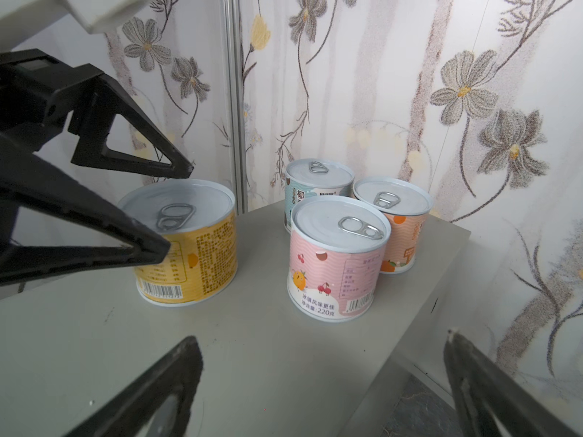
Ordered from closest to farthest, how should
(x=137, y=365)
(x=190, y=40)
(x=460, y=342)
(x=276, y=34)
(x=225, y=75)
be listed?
(x=460, y=342) < (x=137, y=365) < (x=276, y=34) < (x=190, y=40) < (x=225, y=75)

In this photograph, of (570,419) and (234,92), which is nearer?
(570,419)

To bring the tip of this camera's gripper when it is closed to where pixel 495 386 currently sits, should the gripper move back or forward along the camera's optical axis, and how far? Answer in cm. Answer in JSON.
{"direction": "back", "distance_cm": 3.2}

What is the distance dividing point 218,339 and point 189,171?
0.133 m

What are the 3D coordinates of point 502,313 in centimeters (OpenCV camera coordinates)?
(35.6, 15.1, 38.0)

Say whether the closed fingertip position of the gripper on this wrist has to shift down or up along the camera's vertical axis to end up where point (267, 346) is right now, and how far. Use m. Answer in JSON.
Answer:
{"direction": "down", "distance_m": 0.031}

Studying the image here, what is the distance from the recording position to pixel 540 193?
0.304m

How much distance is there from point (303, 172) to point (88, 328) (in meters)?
0.200

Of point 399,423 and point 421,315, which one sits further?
point 399,423

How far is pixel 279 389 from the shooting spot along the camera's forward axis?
0.146m

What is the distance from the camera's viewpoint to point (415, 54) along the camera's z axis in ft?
1.243

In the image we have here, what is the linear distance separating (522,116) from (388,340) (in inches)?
13.73

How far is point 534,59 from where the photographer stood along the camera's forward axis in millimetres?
273

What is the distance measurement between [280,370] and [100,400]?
0.300 ft

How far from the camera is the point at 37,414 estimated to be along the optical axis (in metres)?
0.140

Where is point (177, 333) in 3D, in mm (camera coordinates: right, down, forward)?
(-73, 71, 176)

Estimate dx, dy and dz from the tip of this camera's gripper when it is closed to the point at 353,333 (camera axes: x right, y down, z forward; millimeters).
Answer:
(34, 30, 80)

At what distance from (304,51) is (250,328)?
564 mm

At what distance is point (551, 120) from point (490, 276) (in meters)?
0.236

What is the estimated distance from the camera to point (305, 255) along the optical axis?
16.8cm

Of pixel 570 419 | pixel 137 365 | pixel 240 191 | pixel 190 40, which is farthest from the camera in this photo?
pixel 240 191

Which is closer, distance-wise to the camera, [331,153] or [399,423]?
[399,423]

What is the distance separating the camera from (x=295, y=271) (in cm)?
18.6

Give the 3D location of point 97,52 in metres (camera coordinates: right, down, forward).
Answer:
(-0.400, -0.326, 0.561)

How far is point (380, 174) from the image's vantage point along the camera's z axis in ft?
1.602

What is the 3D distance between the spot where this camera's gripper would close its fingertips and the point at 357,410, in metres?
0.076

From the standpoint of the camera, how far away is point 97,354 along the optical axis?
16.5 centimetres
